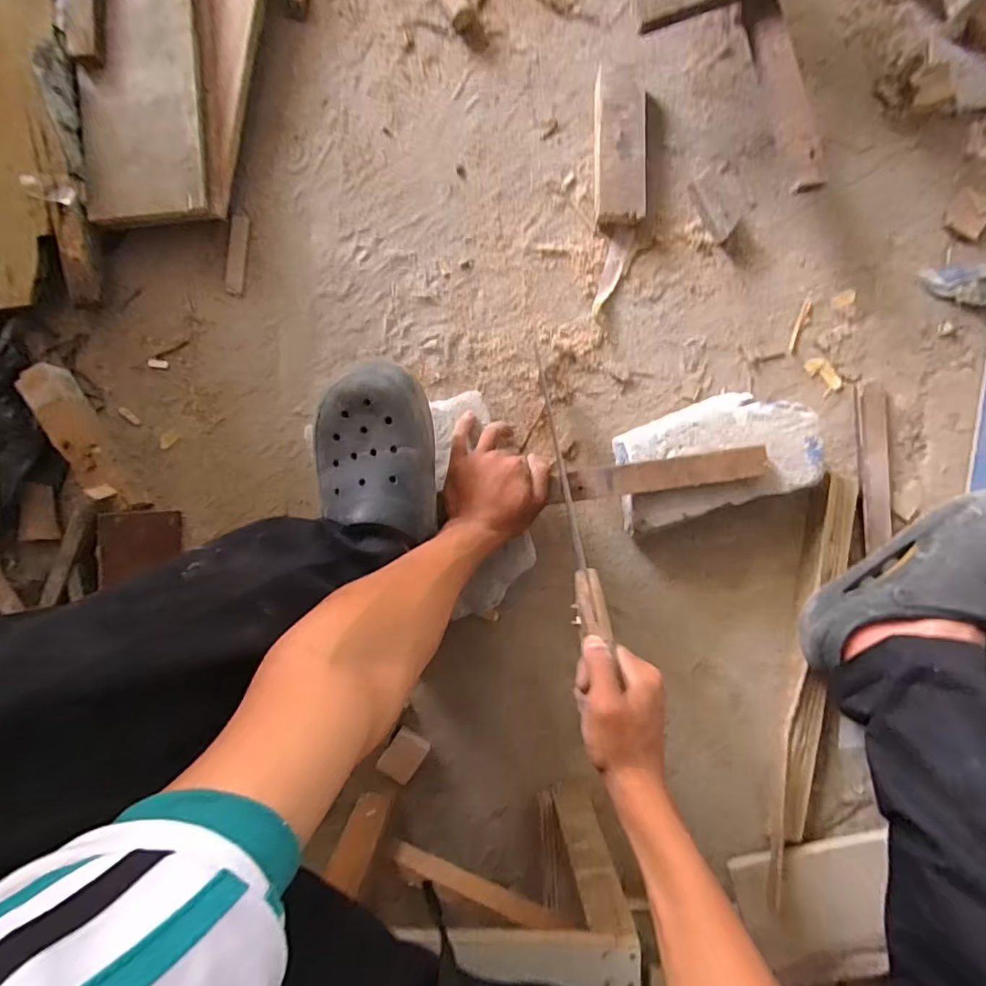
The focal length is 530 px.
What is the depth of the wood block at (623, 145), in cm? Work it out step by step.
Edges: (620, 63), (619, 226)
True size ~ 18.5 cm
Apparent size = sqrt((620 - 619)**2 + (226 - 63)**2) = 163 px
Depth = focal length * true size / apparent size = 530 * 18.5 / 163 = 60.2 cm
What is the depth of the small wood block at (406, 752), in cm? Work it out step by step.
Edges: (418, 734), (388, 778)
True size ~ 6.3 cm
Apparent size = sqrt((418 - 388)**2 + (778 - 734)**2) = 53 px
Depth = focal length * true size / apparent size = 530 * 6.3 / 53 = 63.0 cm
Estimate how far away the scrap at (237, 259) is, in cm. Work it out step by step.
Edges: (241, 212), (233, 296)
True size ~ 10.1 cm
Apparent size = sqrt((241 - 233)**2 + (296 - 212)**2) = 84 px
Depth = focal length * true size / apparent size = 530 * 10.1 / 84 = 63.7 cm
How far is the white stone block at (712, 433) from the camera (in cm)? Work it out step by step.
Edges: (621, 498), (823, 440)
True size ~ 23.4 cm
Apparent size = sqrt((823 - 621)**2 + (498 - 440)**2) = 210 px
Depth = focal length * true size / apparent size = 530 * 23.4 / 210 = 59.1 cm
